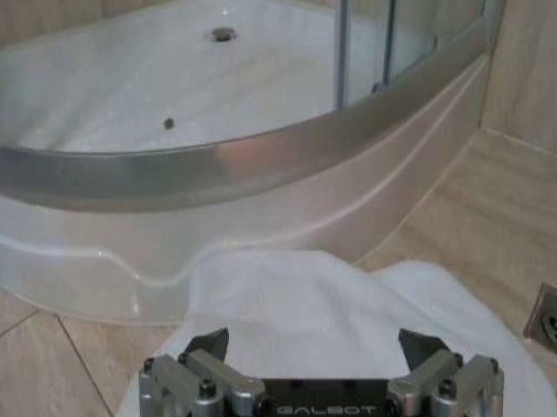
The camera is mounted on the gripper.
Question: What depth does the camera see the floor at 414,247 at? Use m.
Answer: 0.588 metres.

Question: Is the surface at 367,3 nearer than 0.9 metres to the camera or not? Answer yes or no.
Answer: Yes.

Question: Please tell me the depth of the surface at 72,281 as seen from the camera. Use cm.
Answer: 50.4 centimetres.

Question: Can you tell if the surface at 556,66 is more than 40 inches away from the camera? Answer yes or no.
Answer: No.

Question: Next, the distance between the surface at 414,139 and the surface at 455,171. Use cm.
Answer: 19.3 centimetres.

